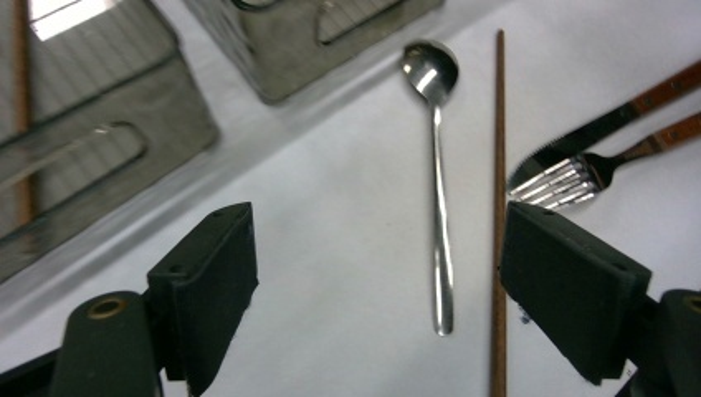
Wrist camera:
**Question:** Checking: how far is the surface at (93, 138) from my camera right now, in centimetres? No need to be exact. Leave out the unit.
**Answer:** 14

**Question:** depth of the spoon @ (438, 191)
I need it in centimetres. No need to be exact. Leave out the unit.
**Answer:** 21

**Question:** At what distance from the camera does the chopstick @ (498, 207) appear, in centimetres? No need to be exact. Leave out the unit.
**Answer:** 21

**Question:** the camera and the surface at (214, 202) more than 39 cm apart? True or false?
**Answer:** False

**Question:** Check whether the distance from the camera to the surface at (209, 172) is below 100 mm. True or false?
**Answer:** False

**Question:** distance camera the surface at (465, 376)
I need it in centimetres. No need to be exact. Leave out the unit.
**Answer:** 18

